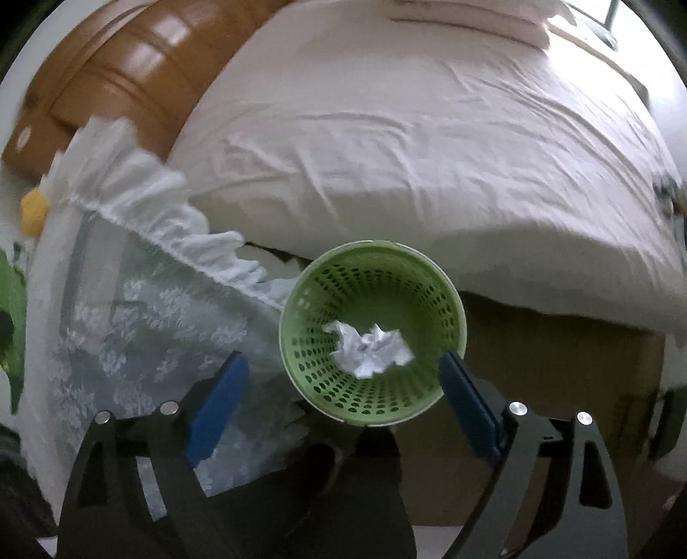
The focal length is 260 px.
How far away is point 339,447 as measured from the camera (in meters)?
0.796

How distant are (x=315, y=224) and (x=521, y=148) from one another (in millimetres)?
462

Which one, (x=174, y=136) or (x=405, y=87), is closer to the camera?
(x=405, y=87)

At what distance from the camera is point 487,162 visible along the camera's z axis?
1.353ft

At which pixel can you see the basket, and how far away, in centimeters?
[372,297], 59.9 centimeters

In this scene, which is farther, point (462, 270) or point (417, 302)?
point (417, 302)

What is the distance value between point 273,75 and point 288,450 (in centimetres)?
105.8

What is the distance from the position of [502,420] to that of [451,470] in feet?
3.148

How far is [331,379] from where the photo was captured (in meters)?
0.469

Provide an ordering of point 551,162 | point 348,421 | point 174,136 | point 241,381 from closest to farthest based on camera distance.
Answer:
point 241,381, point 348,421, point 551,162, point 174,136

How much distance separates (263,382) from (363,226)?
35.7 cm

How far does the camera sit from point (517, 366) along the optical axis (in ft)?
2.400

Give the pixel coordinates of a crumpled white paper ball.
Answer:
(369, 346)

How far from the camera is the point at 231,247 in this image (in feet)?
1.154

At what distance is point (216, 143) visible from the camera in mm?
540

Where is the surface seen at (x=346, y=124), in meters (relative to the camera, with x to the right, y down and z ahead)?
(0.009, -0.330, 0.484)

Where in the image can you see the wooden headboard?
[129, 65]

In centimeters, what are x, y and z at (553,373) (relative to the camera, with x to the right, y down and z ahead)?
(76.1, 32.6, 68.9)

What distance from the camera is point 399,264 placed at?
0.425m

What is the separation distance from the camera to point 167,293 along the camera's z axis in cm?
27.3
